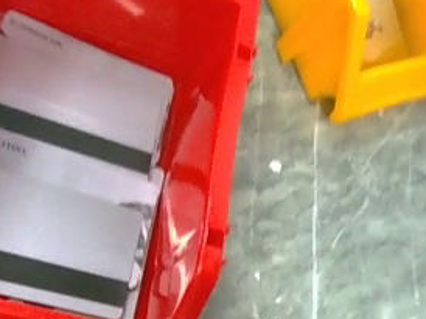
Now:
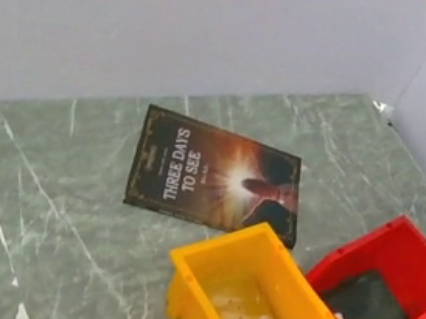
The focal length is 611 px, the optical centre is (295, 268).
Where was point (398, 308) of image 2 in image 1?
out of view
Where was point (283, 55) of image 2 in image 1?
out of view
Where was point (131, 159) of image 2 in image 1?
out of view
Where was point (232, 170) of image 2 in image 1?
out of view
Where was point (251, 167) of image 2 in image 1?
out of view
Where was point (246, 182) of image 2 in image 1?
out of view
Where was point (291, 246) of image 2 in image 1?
out of view
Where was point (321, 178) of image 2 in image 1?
out of view
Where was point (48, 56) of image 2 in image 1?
out of view
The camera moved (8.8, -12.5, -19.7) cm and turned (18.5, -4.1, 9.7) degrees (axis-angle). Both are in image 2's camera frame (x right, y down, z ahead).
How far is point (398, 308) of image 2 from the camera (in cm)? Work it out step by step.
In image 1: out of view, so can't triangulate
Depth ≈ 71.9 cm
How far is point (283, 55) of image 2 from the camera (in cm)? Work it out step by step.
In image 1: out of view, so can't triangulate
Depth ≈ 84.1 cm
